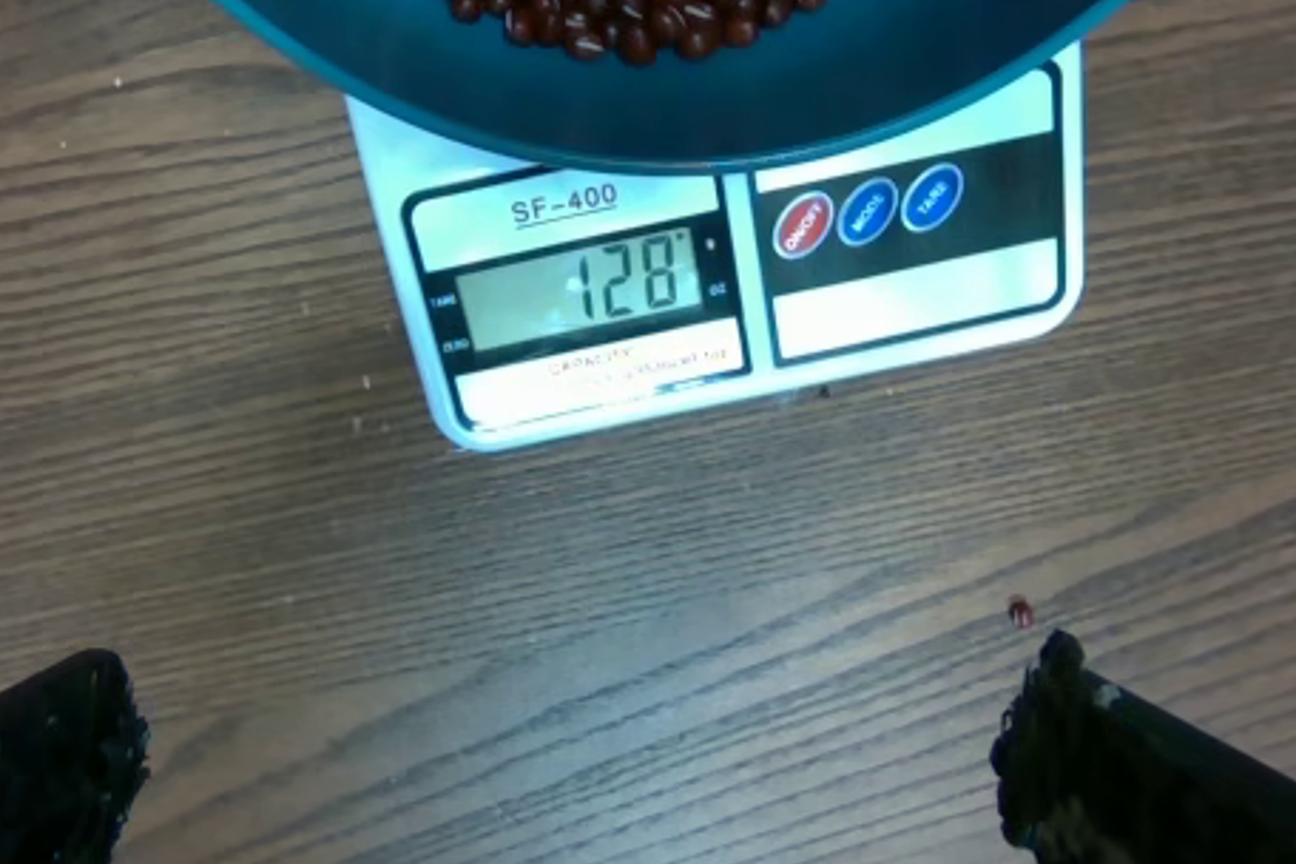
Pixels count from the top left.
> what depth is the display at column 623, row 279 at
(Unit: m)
The depth is 0.205 metres.
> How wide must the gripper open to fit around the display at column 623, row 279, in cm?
Something like 1.7 centimetres.
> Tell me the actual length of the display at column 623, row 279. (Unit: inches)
Somewhere around 2.0 inches.
